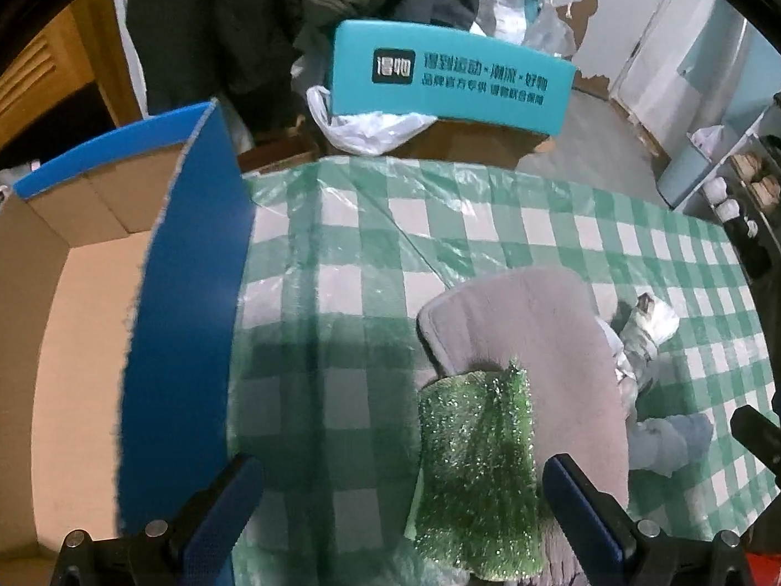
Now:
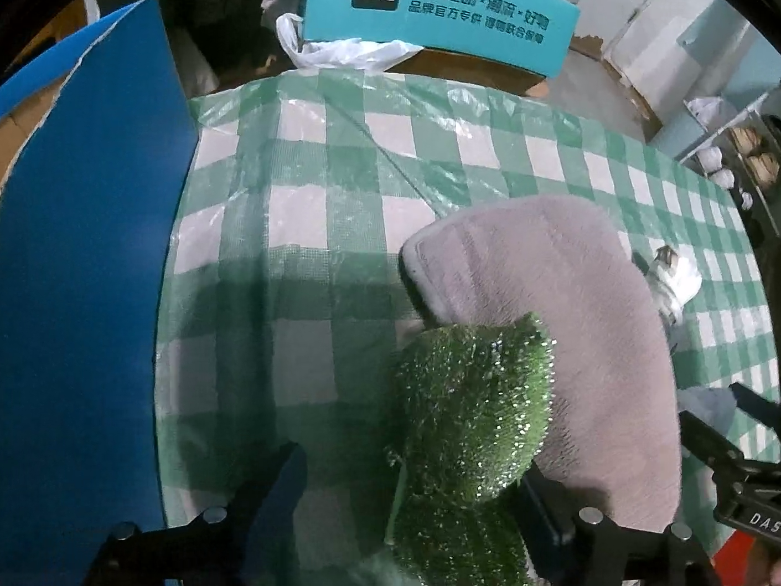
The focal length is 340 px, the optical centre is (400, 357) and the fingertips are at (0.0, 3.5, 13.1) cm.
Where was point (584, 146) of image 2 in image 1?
[574, 210]
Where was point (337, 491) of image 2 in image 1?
[372, 493]
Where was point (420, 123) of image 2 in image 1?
[433, 205]
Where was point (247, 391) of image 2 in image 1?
[304, 419]
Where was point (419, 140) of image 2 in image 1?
[432, 221]
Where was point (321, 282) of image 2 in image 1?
[359, 340]
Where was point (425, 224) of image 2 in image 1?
[436, 294]
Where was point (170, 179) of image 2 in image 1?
[235, 250]
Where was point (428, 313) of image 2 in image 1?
[438, 365]
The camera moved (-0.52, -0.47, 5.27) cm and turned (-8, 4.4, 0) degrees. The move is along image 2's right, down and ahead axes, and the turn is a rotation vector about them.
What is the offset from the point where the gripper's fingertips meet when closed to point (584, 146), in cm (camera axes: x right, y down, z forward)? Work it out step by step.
In image 1: (574, 210)
Lens distortion: too large to triangulate
Depth by eye ≈ 20.7 cm
Right of the camera ≈ 14.9 cm
Down from the camera ≈ -17.1 cm
From the fingertips = (right, down, depth) − fingertips = (14.9, -17.1, 20.7) − (0.0, 3.5, 13.1) = (14.9, -20.6, 7.6) cm
If I closed now, would that point be between the fingertips? no
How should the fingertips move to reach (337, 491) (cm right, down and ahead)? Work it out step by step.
In image 1: (372, 493)
Lens distortion: small
Without the rotation = (372, 493) rotated by (8, -4.4, 0) degrees = (347, 441)
Parallax in y = 441 − 491 = -50 px
Pixels from centre = 441 − 357 = 84 px
Depth = (focal length × move down − pixels from centre × move ahead) ÷ parallax = (340 × (-0.47) − 84 × 5.27) ÷ (-50) = (-159.8 − 442.68) ÷ (-50) = -602.48 ÷ (-50) = 12.0 cm
Right of the camera ≈ -2.4 cm
Down from the camera ≈ 5.1 cm
From the fingertips = (right, down, depth) − fingertips = (-2.4, 5.1, 12.0) − (0.0, 3.5, 13.1) = (-2.4, 1.6, -1.1) cm
If I closed now, would that point be between the fingertips? maybe
